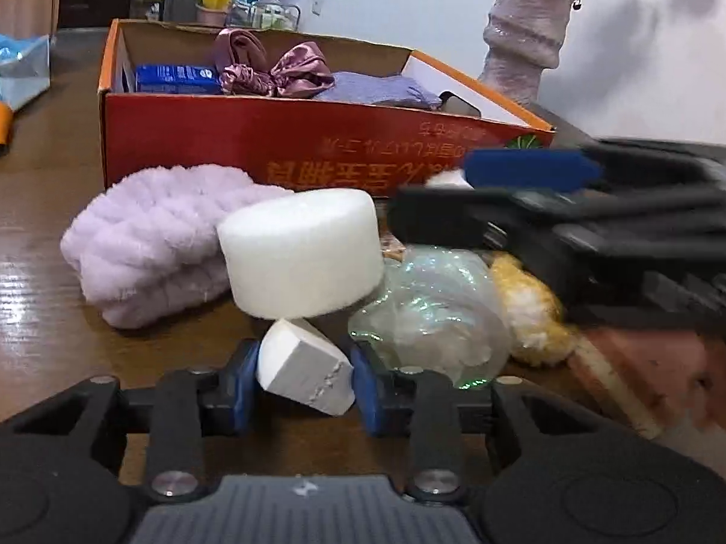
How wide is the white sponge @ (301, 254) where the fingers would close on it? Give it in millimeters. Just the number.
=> 50
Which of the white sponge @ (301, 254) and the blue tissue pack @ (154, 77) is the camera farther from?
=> blue tissue pack
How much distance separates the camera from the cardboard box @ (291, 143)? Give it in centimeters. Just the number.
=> 24.0
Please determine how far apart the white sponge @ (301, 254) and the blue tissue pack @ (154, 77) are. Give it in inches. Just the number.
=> 11.8
